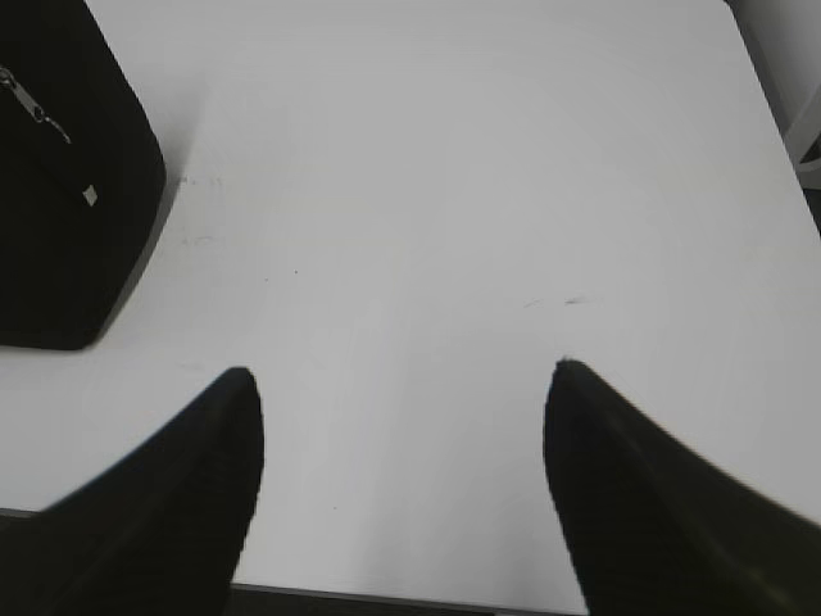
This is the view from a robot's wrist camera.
How far do the arm's fingertips sit from the zipper at 35,108?
29.7cm
